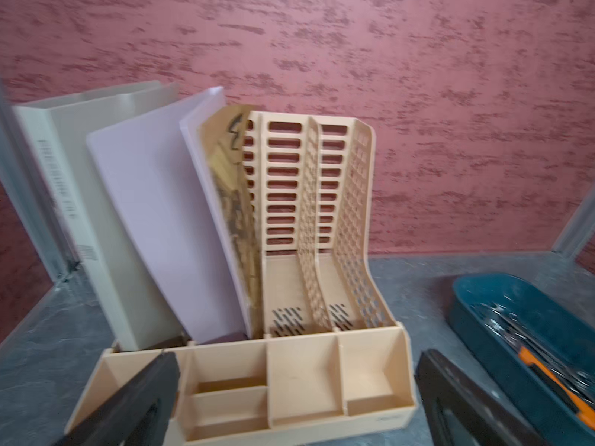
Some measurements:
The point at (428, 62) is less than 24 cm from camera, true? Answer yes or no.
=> No
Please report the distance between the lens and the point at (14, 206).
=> 41.0 cm
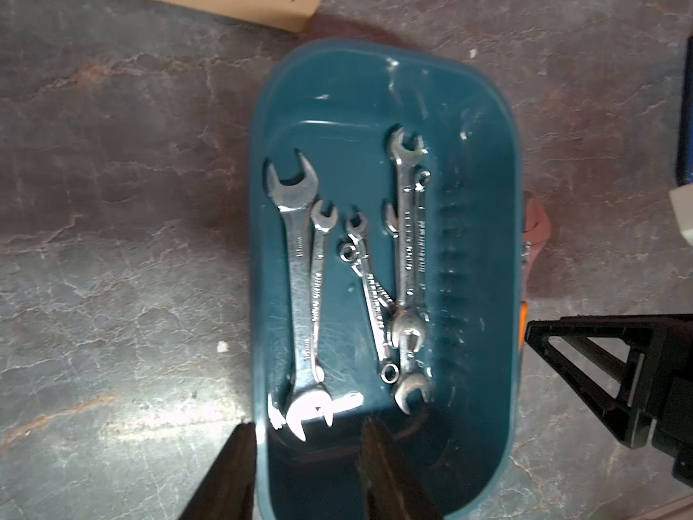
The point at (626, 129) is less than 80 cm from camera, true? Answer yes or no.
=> Yes
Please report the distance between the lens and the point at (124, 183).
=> 16.8 cm
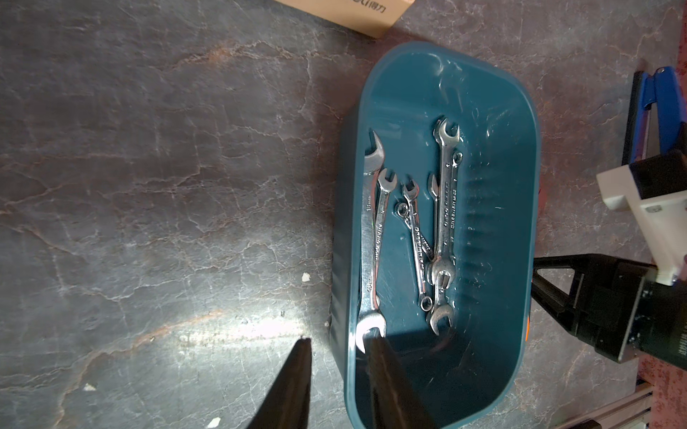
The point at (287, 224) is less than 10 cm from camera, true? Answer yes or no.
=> No
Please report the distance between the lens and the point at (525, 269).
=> 19.9 cm
